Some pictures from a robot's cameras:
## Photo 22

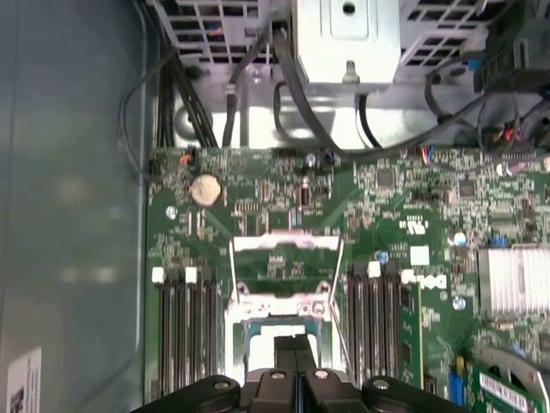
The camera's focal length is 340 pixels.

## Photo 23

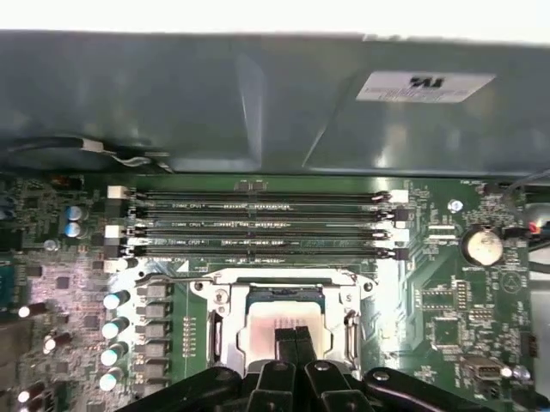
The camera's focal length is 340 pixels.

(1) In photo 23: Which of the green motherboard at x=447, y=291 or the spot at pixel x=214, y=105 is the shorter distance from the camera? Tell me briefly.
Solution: Should be the spot at pixel x=214, y=105.
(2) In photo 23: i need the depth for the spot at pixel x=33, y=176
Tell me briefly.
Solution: Maybe 18.6cm.
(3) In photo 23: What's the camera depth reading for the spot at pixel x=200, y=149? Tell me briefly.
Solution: Close to 15.5cm.
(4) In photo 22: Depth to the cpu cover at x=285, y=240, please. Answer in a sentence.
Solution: I'd estimate 22.9cm.
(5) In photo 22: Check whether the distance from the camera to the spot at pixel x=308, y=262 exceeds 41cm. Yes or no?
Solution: No
